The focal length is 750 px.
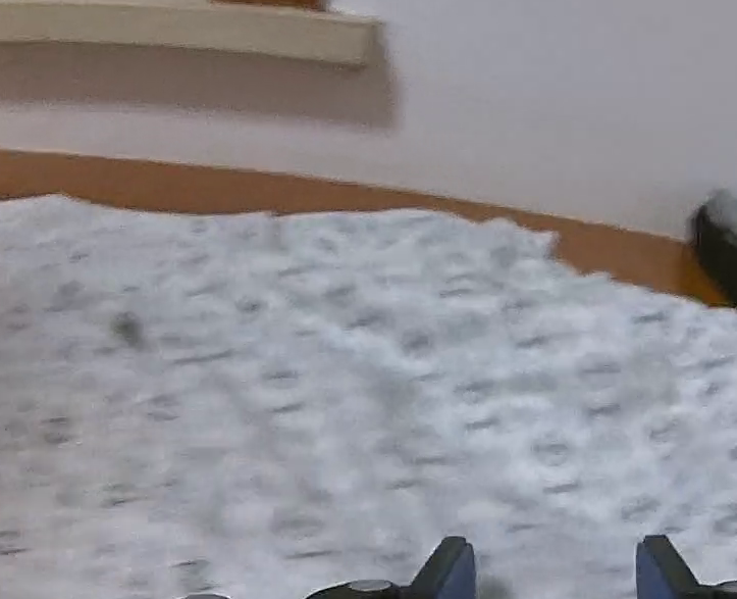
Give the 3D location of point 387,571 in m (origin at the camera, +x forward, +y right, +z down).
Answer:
(0.173, 0.003, 0.065)

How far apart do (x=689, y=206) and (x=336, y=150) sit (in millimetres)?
253

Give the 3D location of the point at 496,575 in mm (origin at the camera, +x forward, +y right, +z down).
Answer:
(176, 30, 68)

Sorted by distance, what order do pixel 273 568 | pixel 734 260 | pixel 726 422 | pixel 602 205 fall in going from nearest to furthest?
pixel 273 568 → pixel 726 422 → pixel 734 260 → pixel 602 205

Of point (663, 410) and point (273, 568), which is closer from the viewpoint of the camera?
point (273, 568)

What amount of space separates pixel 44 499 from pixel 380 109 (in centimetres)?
37.3

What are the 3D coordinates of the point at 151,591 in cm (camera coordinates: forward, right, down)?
(16.0, -5.3, 6.4)

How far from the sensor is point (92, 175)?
0.485 metres

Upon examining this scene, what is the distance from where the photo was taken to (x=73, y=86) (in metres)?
0.502

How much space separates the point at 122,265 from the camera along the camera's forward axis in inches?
12.54

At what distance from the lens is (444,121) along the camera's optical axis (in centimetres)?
49.6

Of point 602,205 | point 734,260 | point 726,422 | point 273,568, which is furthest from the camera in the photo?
point 602,205

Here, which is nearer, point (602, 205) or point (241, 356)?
point (241, 356)

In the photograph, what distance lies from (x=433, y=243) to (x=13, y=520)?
0.770ft

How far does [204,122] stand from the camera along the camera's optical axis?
50.8 centimetres

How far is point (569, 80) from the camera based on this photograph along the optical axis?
477mm

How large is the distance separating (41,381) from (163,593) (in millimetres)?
96

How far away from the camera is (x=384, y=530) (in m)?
0.187

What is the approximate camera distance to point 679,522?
0.620 feet

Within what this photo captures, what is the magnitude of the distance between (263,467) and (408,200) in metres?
0.320

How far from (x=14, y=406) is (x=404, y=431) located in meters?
0.122

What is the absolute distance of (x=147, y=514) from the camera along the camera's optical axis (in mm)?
181

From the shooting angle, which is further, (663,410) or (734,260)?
(734,260)
